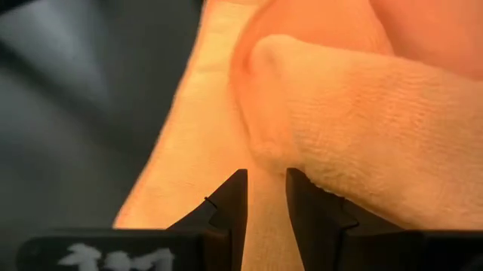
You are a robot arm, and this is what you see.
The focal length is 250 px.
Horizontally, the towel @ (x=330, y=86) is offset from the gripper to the right.
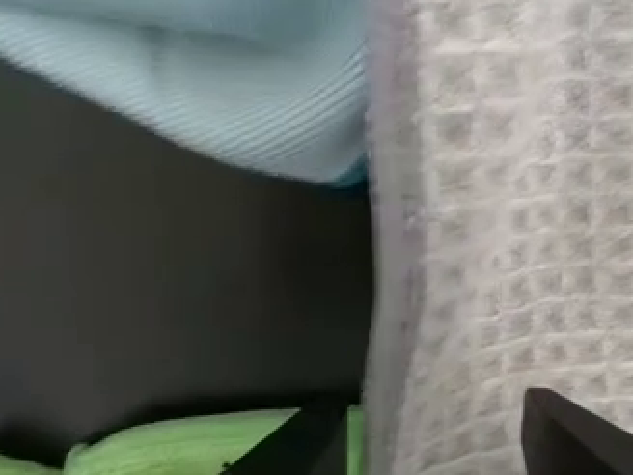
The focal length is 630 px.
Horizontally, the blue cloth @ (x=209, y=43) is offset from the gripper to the left.
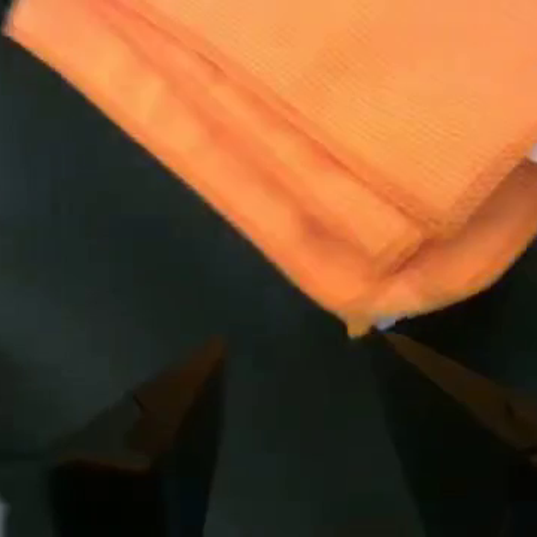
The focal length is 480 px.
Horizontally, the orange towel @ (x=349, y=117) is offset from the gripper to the right.
